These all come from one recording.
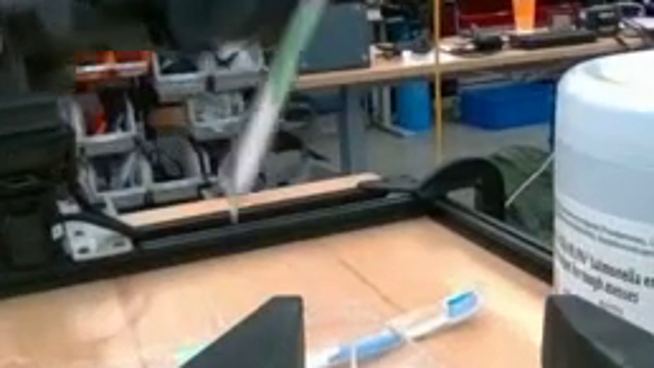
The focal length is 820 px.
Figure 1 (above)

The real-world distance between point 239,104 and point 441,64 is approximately 0.60 metres.
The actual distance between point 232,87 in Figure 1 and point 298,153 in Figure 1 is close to 1.34 metres.
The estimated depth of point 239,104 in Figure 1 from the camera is 2.29 metres.
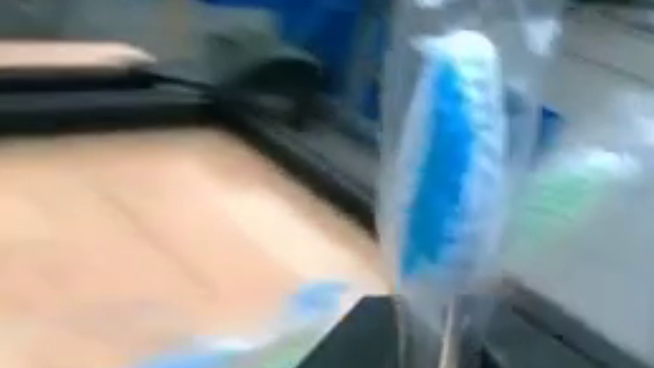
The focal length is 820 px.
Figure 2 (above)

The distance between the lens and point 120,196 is 0.45 metres.
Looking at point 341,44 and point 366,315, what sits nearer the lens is point 366,315.
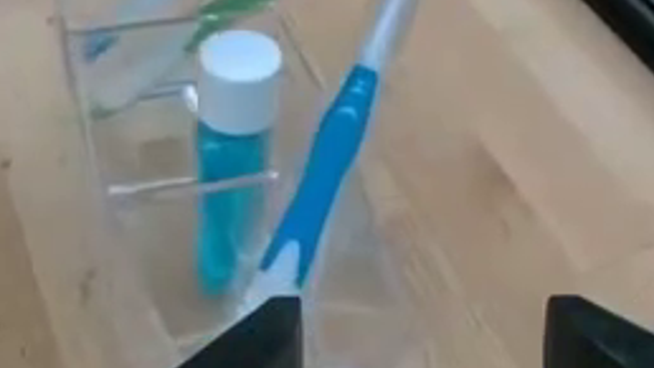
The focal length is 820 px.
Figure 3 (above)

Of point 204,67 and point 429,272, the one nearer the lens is point 204,67.
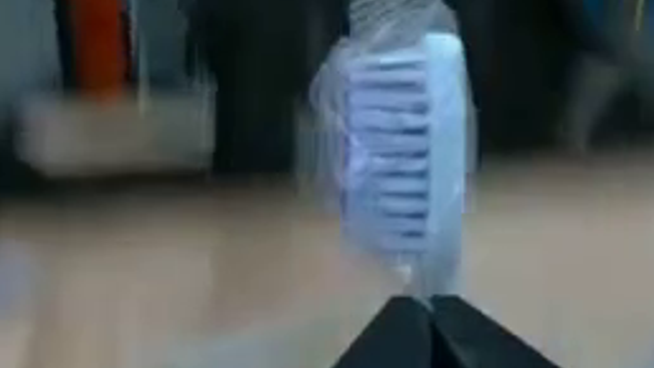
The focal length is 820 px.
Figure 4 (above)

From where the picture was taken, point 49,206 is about 0.60 metres away.
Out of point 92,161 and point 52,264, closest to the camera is point 52,264.
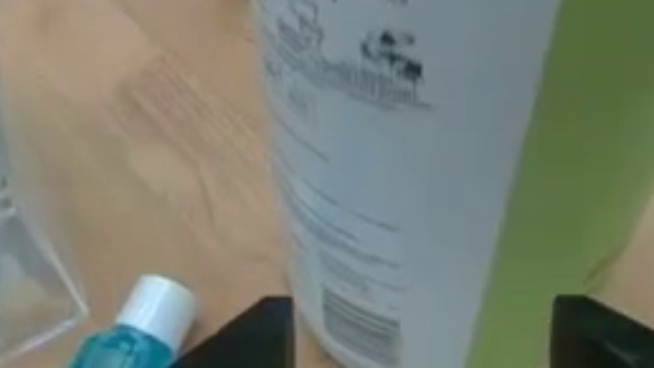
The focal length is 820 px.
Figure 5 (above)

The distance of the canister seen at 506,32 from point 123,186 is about 0.22 metres.
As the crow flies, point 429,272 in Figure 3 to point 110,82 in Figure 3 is 0.16 metres.
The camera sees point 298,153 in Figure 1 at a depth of 3.57 metres.
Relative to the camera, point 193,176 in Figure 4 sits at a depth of 0.62 metres.
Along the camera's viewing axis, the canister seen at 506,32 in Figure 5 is 0.13 metres out.
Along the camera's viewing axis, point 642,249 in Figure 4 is 0.55 metres out.
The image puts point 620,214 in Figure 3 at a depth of 0.34 metres.
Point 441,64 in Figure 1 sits 2.40 metres from the camera.
